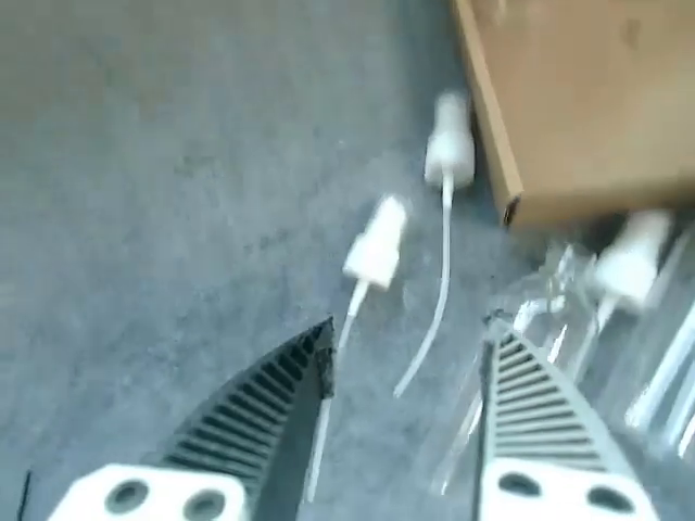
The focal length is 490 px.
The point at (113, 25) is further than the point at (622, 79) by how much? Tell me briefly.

Close to 8.0 centimetres.

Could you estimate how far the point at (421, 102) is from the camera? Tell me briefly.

Its depth is about 25.3 centimetres.

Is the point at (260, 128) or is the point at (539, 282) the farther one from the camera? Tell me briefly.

The point at (260, 128) is further away.

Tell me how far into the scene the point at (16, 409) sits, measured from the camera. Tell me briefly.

About 25.8 centimetres from the camera.

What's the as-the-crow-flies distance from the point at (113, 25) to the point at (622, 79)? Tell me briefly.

The distance is about 29.7 centimetres.

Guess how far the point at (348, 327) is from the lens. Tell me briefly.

Depth: 23.0 centimetres.

